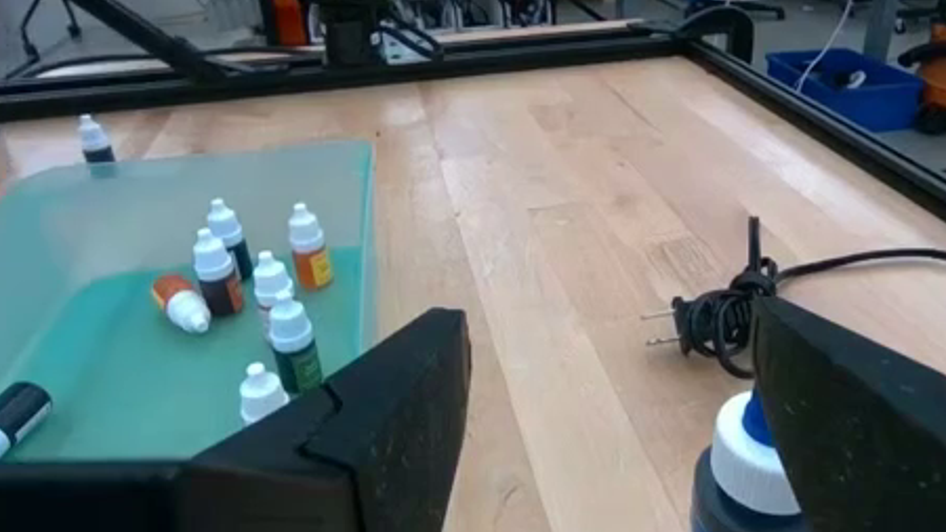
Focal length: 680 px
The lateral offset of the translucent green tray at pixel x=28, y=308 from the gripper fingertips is 28.7 centimeters left.
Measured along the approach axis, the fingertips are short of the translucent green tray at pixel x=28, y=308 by 22.0 centimeters.
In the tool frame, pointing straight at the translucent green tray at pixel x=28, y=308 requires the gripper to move down.
